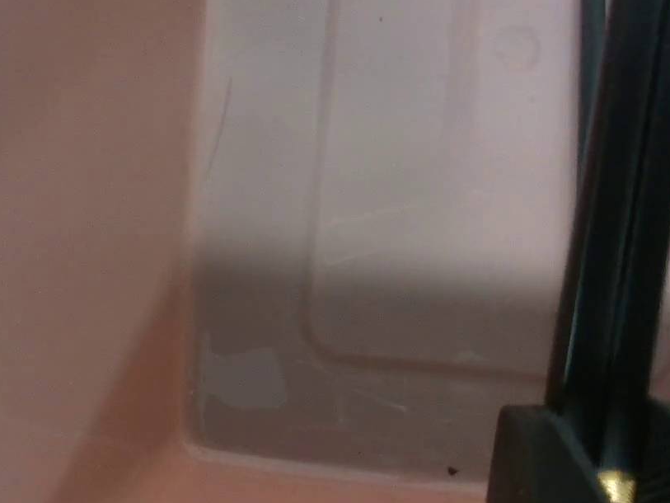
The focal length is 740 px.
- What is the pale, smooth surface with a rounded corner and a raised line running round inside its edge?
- The bottom of a plastic bin or tray
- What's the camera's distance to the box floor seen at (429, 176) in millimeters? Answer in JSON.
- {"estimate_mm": 205}
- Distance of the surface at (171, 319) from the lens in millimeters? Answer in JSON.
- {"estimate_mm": 199}
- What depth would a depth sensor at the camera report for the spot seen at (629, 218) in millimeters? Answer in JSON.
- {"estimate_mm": 113}
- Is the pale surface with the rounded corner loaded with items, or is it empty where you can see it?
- It is empty where it can be seen, apart from small specks and marks.
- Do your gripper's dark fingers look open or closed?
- They look closed, with the dark bars lying right next to each other.
